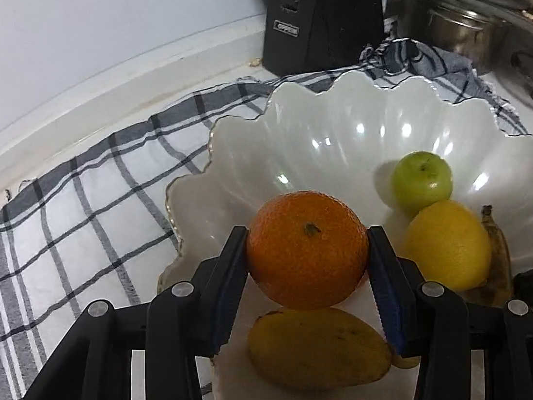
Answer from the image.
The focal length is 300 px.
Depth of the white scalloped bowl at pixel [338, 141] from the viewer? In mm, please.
250 millimetres.
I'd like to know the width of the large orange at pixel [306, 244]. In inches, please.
1.7 inches.
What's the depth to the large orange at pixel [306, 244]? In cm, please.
9.4 centimetres.
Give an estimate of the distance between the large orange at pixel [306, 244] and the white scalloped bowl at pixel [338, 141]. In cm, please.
16.4 centimetres.
